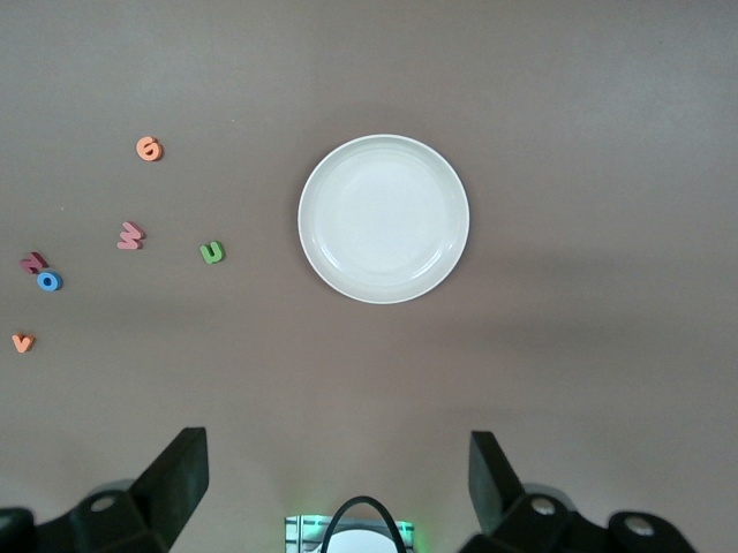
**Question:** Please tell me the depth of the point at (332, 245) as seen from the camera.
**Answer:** 54.3 cm

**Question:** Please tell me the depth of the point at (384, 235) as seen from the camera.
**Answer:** 54.2 cm

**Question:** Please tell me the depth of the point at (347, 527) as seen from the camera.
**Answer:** 67.3 cm

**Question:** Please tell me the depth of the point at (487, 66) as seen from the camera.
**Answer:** 48.9 cm

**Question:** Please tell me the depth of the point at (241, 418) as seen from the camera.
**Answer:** 62.6 cm

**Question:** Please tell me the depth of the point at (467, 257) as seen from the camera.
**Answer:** 55.1 cm

